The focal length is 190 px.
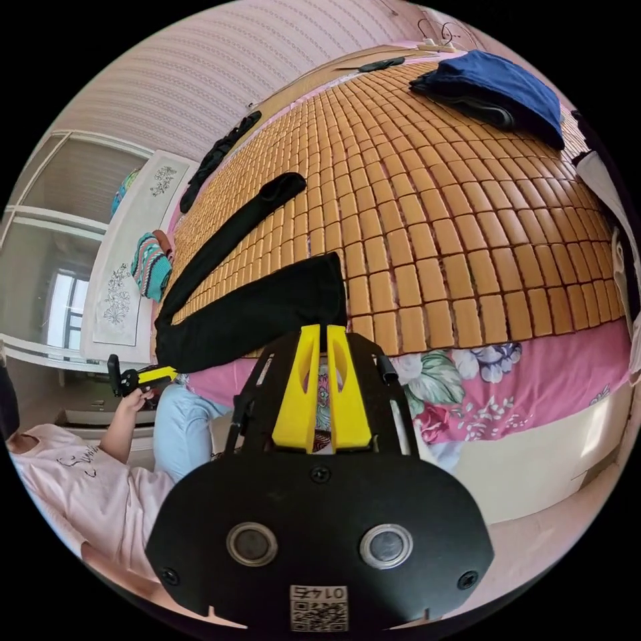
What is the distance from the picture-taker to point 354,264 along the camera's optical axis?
17.8 cm

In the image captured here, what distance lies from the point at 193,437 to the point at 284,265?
49.3 centimetres

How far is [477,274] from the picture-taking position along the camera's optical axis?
114mm

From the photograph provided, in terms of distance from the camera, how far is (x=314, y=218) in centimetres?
21.5

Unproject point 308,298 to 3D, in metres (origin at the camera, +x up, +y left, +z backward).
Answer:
(0.031, 0.014, -0.200)

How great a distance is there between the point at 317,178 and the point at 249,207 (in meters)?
0.169

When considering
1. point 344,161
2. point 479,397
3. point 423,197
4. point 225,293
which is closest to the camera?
point 479,397

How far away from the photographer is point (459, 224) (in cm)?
12.3

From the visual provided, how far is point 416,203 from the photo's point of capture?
0.145 m

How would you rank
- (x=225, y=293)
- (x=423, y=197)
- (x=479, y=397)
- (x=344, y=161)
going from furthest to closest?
(x=225, y=293) > (x=344, y=161) > (x=423, y=197) > (x=479, y=397)

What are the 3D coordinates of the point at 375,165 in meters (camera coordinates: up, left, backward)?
(0.197, -0.066, -0.172)

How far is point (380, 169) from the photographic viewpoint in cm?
16.9

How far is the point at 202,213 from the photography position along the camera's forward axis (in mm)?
533

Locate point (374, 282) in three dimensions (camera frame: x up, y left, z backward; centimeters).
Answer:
(4.1, -4.8, -16.5)

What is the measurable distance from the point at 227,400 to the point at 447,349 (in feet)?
1.198

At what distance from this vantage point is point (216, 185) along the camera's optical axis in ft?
1.776

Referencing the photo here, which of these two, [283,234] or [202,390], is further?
[202,390]

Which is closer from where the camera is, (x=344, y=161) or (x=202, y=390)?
(x=344, y=161)

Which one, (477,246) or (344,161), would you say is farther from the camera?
(344,161)

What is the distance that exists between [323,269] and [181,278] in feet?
1.842

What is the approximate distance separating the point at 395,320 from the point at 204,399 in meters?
0.607

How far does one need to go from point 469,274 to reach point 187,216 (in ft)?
3.875

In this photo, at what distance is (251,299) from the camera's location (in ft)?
0.816
